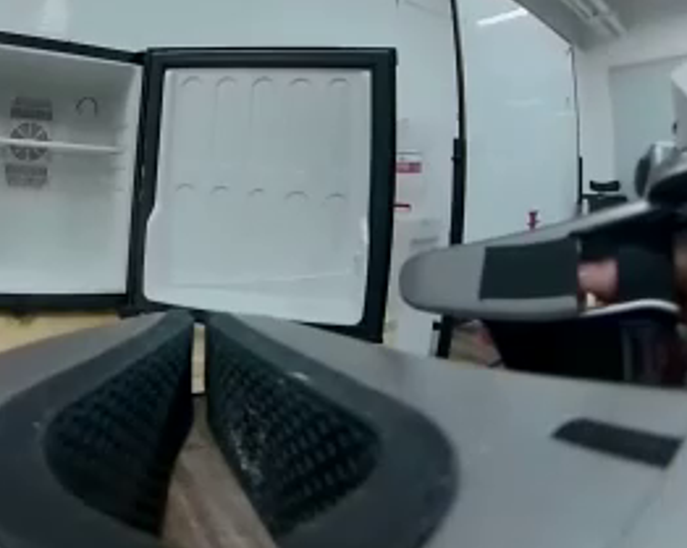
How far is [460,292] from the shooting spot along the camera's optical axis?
6.53 inches

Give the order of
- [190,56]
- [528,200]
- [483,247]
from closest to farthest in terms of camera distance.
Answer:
[483,247] < [190,56] < [528,200]

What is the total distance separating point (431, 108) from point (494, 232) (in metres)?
1.429

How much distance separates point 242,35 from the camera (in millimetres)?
1542

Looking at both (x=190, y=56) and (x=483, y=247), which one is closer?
(x=483, y=247)

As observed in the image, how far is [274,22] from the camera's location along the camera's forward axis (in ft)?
5.355

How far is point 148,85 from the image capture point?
0.549 meters

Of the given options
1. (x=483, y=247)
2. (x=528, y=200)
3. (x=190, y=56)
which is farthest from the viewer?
(x=528, y=200)

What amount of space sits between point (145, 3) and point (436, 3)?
6.787 ft

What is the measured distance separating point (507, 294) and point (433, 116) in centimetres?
262.5

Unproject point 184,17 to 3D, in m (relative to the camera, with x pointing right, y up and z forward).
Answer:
(-0.630, 1.073, 1.338)

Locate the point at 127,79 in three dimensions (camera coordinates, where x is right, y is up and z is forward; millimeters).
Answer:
(-389, 342, 589)

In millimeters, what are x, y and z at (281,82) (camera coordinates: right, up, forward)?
(-86, 300, 582)

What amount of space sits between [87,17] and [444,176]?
7.494ft

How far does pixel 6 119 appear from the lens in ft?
1.885

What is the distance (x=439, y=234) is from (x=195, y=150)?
1.781 m

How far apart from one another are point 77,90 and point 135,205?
0.345 metres

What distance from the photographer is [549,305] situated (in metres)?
0.144

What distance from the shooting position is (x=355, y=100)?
59.9 cm

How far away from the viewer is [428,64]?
7.962 feet

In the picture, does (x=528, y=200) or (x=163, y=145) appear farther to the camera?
(x=528, y=200)

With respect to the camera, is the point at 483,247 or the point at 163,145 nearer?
the point at 483,247

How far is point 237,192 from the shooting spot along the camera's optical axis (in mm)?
620
